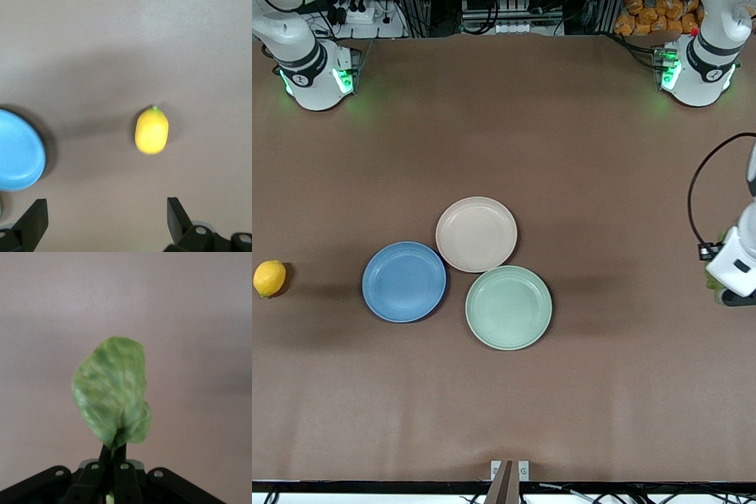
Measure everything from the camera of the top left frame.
In the gripper's forward direction, the gap from the tips to the lemon at pixel 151,132 measures 18.5 cm.
To line the gripper up with the lemon at pixel 151,132 in its own frame, it must move 3.0 cm up.
The lateral offset of the lemon at pixel 151,132 from the gripper fingertips is 6.4 cm to the right.
The lateral move that lines the hand up with the blue plate at pixel 0,148 is 25.6 cm to the left.
Measured along the approach axis, the fingertips are short of the blue plate at pixel 0,148 by 28.7 cm.
